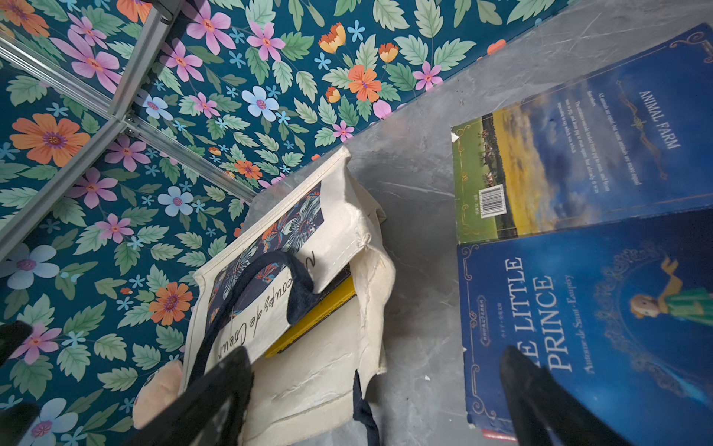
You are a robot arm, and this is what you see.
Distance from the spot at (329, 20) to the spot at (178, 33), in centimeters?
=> 31.2 centimetres
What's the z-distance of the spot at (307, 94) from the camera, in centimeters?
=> 57.5 centimetres
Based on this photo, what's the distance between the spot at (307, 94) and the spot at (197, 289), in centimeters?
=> 60.2 centimetres
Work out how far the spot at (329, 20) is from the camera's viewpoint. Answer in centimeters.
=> 45.2 centimetres
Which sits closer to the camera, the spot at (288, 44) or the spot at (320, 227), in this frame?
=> The spot at (320, 227)
